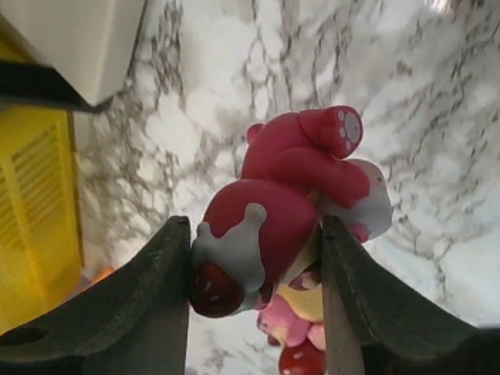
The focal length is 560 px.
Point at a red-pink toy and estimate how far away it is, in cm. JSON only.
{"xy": [257, 233], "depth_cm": 13.1}
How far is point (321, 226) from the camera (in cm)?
14.1
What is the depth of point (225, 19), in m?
0.256
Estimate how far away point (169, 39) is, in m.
0.291
